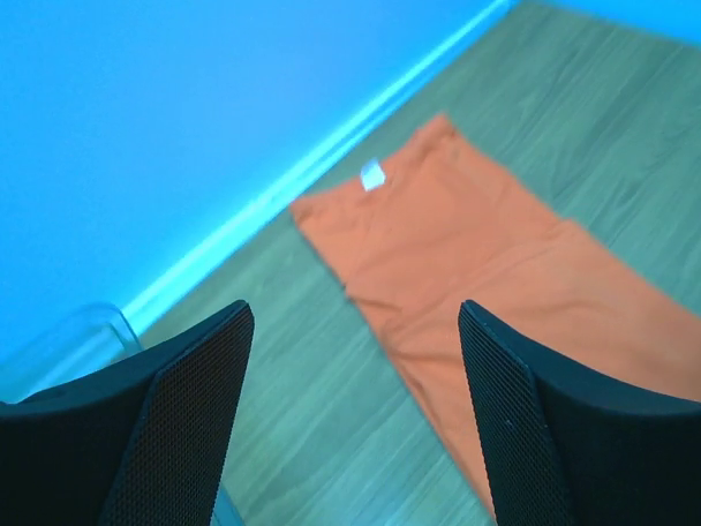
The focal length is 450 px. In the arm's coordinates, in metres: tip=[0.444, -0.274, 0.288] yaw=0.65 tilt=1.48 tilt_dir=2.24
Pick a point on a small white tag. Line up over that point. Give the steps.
Small white tag: at (372, 174)
Spot straight below the gripper: (429, 455)
Gap right in the image: about -0.046 m
Gap up in the image: about 0.318 m
Image right, in the arm's axes = (cos(yaw), sin(yaw)) = (cos(0.65), sin(0.65)) = (0.796, 0.605)
Image up, in the arm's axes = (-sin(yaw), cos(yaw)) = (-0.605, 0.796)
Move = gap right * image right + gap up * image up = -0.046 * (0.796, 0.605) + 0.318 * (-0.605, 0.796) = (-0.229, 0.225) m
Goal = tip + move = (0.444, -0.274) + (-0.229, 0.225) = (0.215, -0.049) m
Length of the move = sqrt((-0.229)^2 + 0.225^2) = 0.321 m
Lined up before the move (within 0.02 m)? 0.321 >= 0.02, so no
